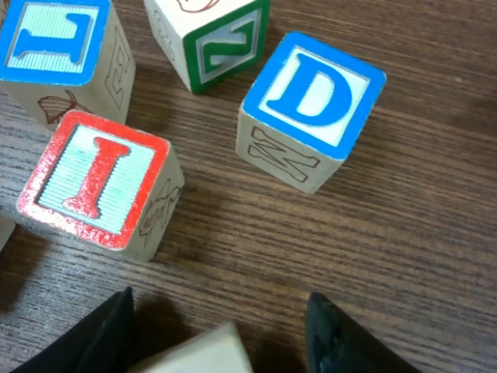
Someone behind the camera has a finger on the blue-printed cube @ <313, 94>. Should I tell them to slide it left or right to reach the small wooden red-I cube @ <101, 192>? -> left
Does nudging the small wooden red-I cube @ <101, 192> on its left side, as the camera sees it, move it farther or closer, relative to the blue-printed cube @ <313, 94>? -> closer
